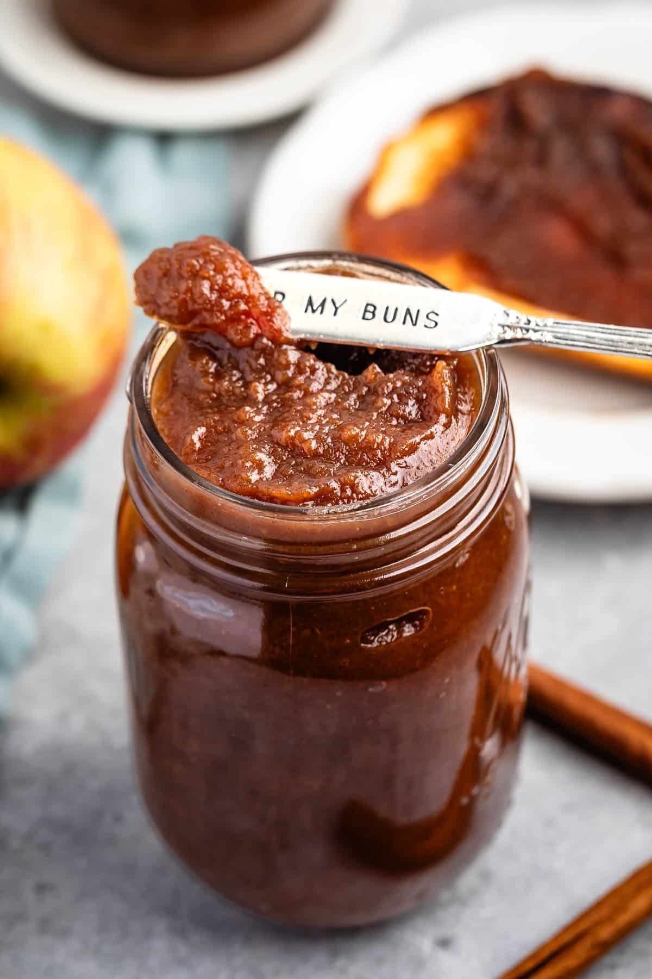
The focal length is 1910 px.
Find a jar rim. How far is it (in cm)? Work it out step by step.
Position in the image: (347, 509)
Endpoints: (127, 395), (506, 412)
Apparent span = sqrt((506 - 127)^2 + (412 - 395)^2) = 379 px
True span: about 7.0 cm
Distance from the camera = focal length * true span / apparent span = 1910 * 7.0 / 379 = 35.3 cm
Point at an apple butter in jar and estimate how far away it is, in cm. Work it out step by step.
Position in the image: (318, 601)
Endpoints: (274, 264), (357, 924)
Apparent span = sqrt((357 - 274)^2 + (924 - 264)^2) = 665 px
True span: about 12.8 cm
Distance from the camera = focal length * true span / apparent span = 1910 * 12.8 / 665 = 36.8 cm
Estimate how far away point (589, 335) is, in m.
0.36
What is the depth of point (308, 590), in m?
0.35
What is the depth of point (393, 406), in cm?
36.0
